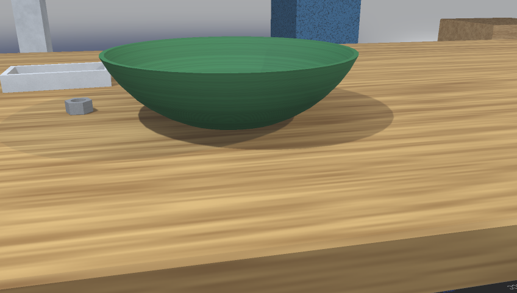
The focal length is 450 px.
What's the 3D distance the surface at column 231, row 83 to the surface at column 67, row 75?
8.6 inches.

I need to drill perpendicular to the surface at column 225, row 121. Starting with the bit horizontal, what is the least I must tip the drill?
54 deg.

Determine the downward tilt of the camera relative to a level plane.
20 deg.

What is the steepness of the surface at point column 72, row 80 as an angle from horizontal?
90 deg.

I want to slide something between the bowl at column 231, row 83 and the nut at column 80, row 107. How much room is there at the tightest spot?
1.2 inches.

